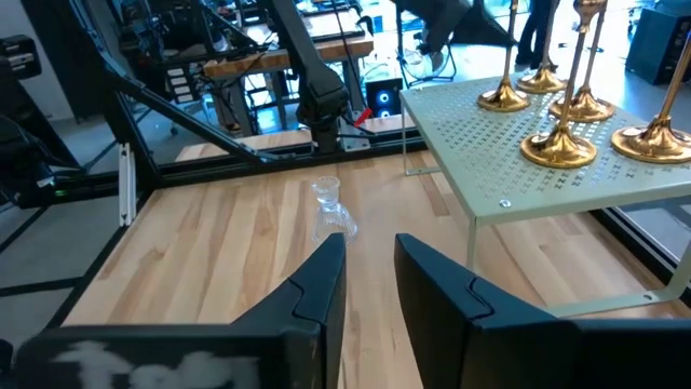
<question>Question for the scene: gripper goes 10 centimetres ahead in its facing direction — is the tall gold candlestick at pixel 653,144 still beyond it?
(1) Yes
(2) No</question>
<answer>1</answer>
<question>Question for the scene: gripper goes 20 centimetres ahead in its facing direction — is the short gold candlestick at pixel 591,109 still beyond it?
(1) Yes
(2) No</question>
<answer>1</answer>
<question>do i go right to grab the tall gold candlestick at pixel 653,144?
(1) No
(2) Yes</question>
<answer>2</answer>
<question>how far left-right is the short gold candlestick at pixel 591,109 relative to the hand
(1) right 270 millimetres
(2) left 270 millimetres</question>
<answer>1</answer>
